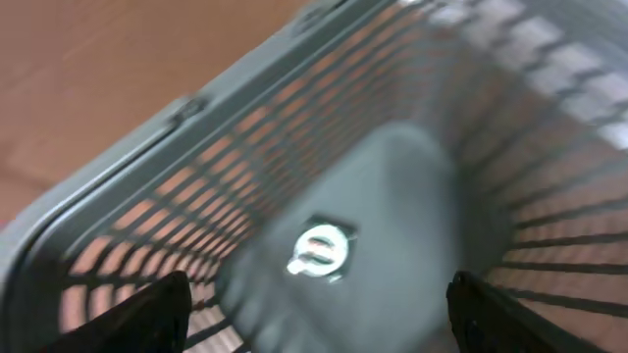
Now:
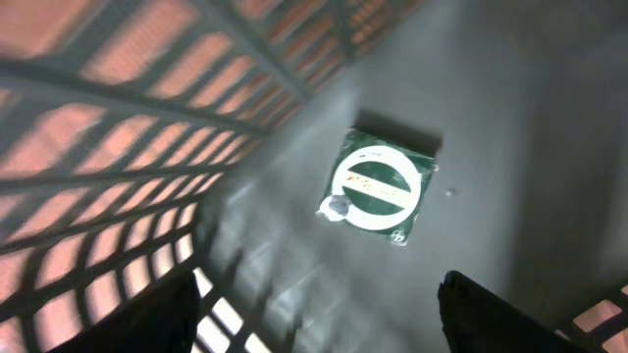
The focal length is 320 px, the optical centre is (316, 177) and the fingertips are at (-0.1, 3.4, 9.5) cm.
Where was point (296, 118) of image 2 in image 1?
[278, 214]
